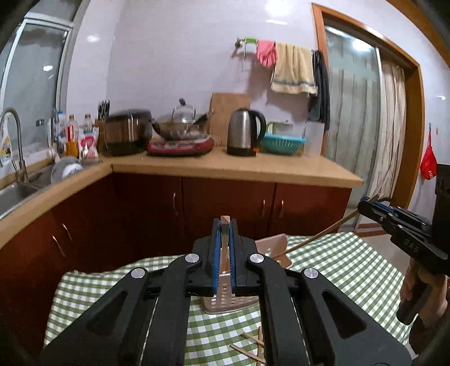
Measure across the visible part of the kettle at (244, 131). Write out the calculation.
Actual span ≈ 18.2 cm
Edges: (227, 130), (265, 134)
Span in the image = √((265 − 227)² + (134 − 130)²) = 38 px
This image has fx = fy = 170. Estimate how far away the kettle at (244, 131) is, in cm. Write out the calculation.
Depth = focal length × actual span / span in the image = 170 × 18.2 / 38 = 81.4 cm
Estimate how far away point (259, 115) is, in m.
0.733
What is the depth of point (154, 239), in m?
0.794
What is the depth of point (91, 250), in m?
0.510
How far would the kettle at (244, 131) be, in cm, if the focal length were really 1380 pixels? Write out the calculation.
Depth = focal length × actual span / span in the image = 1380 × 18.2 / 38 = 660.9 cm
